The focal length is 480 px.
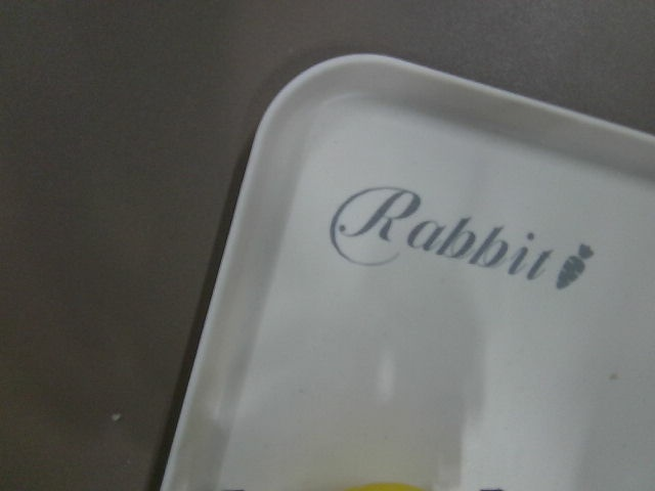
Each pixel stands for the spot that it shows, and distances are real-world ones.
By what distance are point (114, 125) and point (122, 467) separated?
11.0 centimetres

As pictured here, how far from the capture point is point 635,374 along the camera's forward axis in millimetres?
163

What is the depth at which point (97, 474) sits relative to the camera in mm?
153

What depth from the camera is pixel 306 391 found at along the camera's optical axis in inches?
6.15

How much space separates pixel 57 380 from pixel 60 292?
28 mm

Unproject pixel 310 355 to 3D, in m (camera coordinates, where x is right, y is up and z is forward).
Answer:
(-0.006, -0.035, 0.156)

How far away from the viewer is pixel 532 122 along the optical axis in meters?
0.153

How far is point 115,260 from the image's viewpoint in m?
0.151

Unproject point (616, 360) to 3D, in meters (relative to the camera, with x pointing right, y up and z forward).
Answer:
(0.099, -0.038, 0.162)

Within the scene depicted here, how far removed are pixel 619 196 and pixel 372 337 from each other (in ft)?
0.315

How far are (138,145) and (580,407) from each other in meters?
0.170

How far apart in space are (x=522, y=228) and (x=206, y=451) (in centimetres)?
12.7

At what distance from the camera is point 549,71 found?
0.518 ft

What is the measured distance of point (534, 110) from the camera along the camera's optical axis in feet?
0.493

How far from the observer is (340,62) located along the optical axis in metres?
0.145

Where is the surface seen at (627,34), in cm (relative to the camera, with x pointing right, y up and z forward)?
(10.1, 7.2, 15.9)

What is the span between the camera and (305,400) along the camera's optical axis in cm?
15.6

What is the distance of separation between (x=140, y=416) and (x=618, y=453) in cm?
16.2
